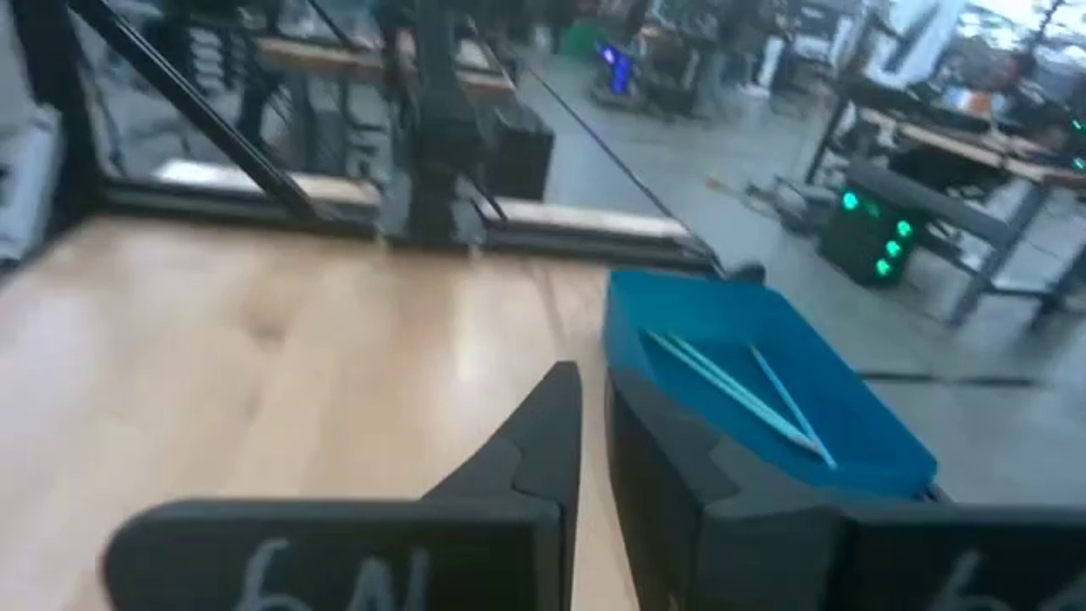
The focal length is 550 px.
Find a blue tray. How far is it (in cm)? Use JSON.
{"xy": [725, 314], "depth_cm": 56.6}
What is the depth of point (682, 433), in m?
0.07
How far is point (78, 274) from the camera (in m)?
0.48
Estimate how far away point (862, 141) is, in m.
3.54
